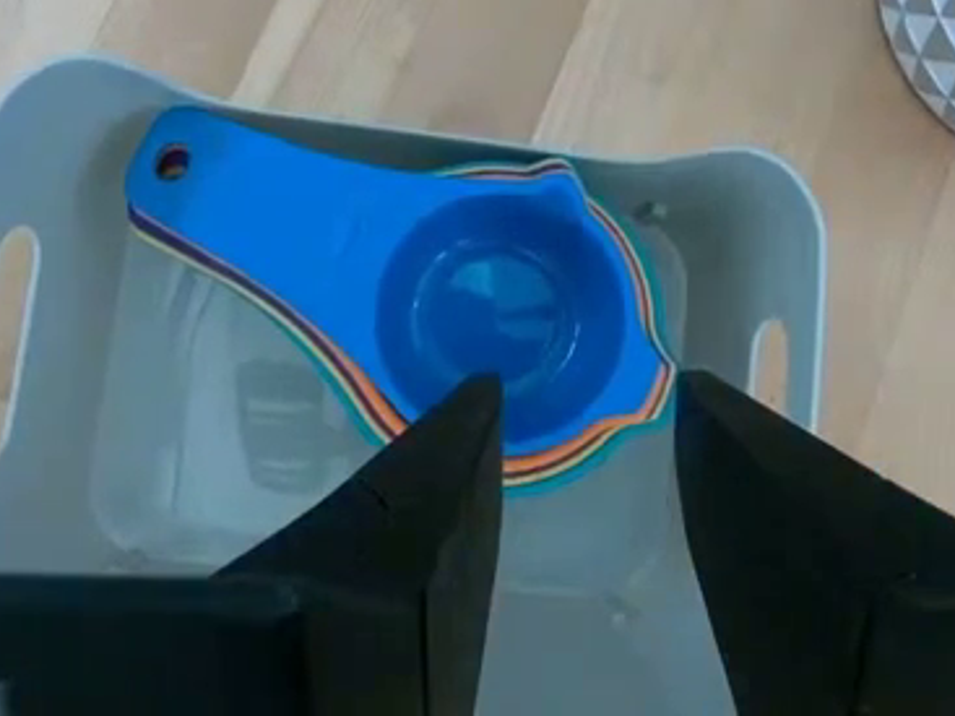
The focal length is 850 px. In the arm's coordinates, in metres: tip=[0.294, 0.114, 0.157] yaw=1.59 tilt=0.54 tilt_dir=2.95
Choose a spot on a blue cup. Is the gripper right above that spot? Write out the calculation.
Blue cup: pixel (500, 300)
Where the gripper would land: (479, 405)
Error right in the picture: about 0.000 m
Error up in the picture: about 0.026 m
Picture right, in the arm's axes = (cos(yaw), sin(yaw)) = (cos(1.59), sin(1.59)) = (-0.019, 1.000)
Picture up, in the arm's axes = (-sin(yaw), cos(yaw)) = (-1.000, -0.019)
Move = error right * picture right + error up * picture up = 0.000 * (-0.019, 1.000) + 0.026 * (-1.000, -0.019) = (-0.026, 0.000) m
New position = tip + move = (0.294, 0.114) + (-0.026, 0.000) = (0.268, 0.114) m
Distance to move = sqrt((-0.026)^2 + 0.000^2) = 0.026 m
Lined up (within 0.02 m)? 0.026 >= 0.02, so no
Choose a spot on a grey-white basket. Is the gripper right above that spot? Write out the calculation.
Grey-white basket: pixel (6, 170)
Where the gripper would land: (479, 405)
Error right in the picture: about -0.113 m
Error up in the picture: about 0.052 m
Picture right, in the arm's axes = (cos(yaw), sin(yaw)) = (cos(1.59), sin(1.59)) = (-0.019, 1.000)
Picture up, in the arm's axes = (-sin(yaw), cos(yaw)) = (-1.000, -0.019)
Move = error right * picture right + error up * picture up = -0.113 * (-0.019, 1.000) + 0.052 * (-1.000, -0.019) = (-0.050, -0.114) m
New position = tip + move = (0.294, 0.114) + (-0.050, -0.114) = (0.244, 0.000) m
Distance to move = sqrt((-0.050)^2 + (-0.114)^2) = 0.124 m
Lined up (within 0.02 m)? 0.124 >= 0.02, so no
